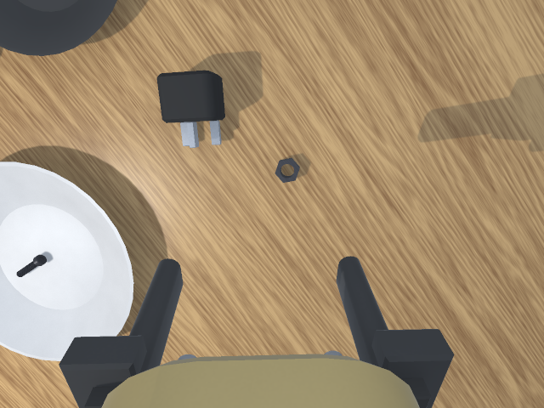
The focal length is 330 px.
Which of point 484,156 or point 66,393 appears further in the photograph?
point 66,393

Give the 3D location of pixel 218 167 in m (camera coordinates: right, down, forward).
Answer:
(-0.041, -0.028, 0.254)

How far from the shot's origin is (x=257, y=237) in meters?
0.27

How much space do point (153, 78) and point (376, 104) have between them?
0.533ft

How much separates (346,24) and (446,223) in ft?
0.52

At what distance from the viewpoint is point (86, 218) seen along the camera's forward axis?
0.881 feet

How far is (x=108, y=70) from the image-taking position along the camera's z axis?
244 millimetres

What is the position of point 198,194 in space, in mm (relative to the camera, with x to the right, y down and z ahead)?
(-58, -8, 261)

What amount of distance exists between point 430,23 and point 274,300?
0.760 feet

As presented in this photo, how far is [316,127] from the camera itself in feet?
0.78

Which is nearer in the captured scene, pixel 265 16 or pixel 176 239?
pixel 265 16

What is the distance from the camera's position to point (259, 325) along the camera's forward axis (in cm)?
28.6

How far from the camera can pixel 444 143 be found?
0.23 m

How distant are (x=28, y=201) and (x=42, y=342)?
12.8cm

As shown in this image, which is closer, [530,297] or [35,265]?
[530,297]

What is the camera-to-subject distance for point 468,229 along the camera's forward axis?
245mm

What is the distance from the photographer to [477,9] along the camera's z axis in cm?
20.9
